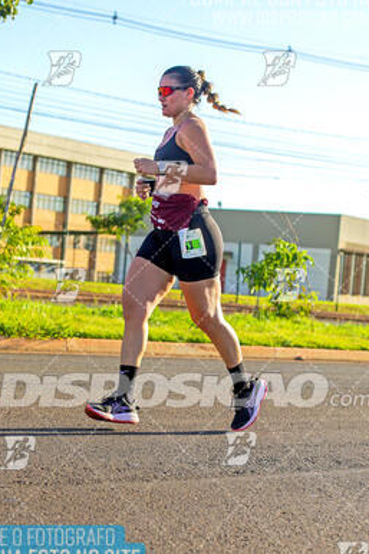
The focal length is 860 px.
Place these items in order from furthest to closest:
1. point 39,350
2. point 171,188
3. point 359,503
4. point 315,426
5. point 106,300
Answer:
point 106,300 > point 39,350 > point 315,426 > point 171,188 > point 359,503

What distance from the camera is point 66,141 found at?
66.2m

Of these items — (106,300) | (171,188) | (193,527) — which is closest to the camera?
(193,527)

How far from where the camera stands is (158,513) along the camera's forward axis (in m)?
3.17

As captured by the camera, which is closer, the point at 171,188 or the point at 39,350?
the point at 171,188

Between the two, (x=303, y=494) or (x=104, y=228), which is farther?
(x=104, y=228)

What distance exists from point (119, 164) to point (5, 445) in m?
66.8

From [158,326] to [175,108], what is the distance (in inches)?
343

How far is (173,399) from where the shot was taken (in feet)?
21.9

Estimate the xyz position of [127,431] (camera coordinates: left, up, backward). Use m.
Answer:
(0.34, -0.90, -5.01)

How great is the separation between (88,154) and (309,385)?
61019mm

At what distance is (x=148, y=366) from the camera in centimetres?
909

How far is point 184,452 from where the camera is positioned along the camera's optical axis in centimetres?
441

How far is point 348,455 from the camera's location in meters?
4.67

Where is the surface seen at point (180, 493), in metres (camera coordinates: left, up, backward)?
(0.02, -0.88, -3.51)

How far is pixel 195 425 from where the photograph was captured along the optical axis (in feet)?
17.8

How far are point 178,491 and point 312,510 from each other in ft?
1.80

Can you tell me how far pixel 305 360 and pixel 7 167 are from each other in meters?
52.6

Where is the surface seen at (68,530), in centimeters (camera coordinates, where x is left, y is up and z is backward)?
(39, -85, -287)

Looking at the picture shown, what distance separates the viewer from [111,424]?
5.27 metres

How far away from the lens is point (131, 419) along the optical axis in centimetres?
479

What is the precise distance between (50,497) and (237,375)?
1.95 m
